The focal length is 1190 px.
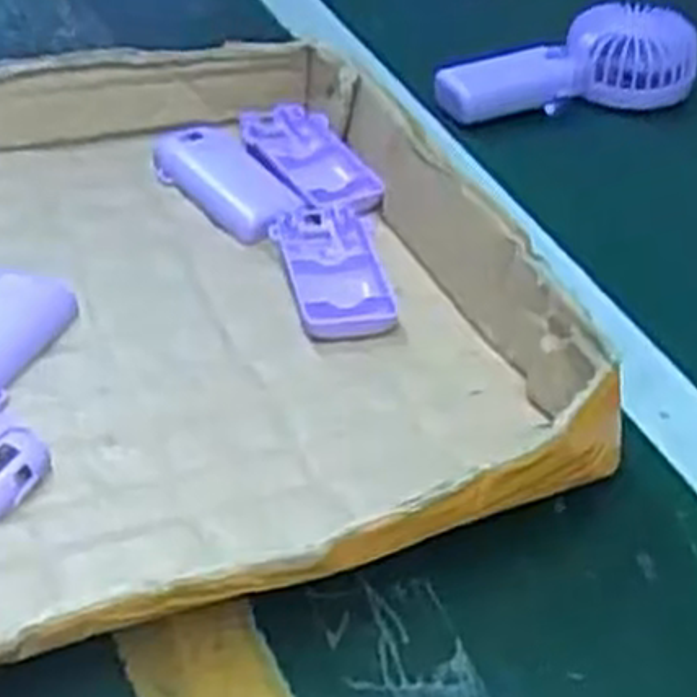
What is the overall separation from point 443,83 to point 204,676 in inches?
18.87

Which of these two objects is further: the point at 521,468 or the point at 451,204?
the point at 451,204

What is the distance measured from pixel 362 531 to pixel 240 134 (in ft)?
1.132

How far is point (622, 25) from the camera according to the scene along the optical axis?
32.04 inches

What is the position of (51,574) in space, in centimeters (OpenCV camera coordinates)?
(-10.6, 8.0, 42.7)

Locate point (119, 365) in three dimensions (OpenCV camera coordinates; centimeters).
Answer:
(-10.1, 0.7, 52.8)

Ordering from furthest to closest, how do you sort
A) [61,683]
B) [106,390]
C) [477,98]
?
[477,98]
[106,390]
[61,683]

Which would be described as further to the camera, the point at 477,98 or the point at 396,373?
the point at 477,98

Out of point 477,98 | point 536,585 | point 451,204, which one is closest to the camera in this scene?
point 536,585

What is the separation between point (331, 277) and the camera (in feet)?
1.937

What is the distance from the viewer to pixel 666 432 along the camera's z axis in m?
0.529

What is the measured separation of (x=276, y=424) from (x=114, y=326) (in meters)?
0.099

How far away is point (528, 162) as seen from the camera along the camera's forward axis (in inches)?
30.75

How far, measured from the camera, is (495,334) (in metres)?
0.562

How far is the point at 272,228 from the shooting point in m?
0.616

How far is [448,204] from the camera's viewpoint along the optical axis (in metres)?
0.596

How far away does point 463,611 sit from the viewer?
1.450 ft

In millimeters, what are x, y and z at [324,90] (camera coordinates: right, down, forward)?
(-14, -153, 700)

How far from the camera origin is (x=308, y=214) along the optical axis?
24.73 inches

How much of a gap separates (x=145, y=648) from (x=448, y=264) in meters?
0.265

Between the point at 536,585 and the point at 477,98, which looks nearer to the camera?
the point at 536,585

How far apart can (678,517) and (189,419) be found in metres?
0.207
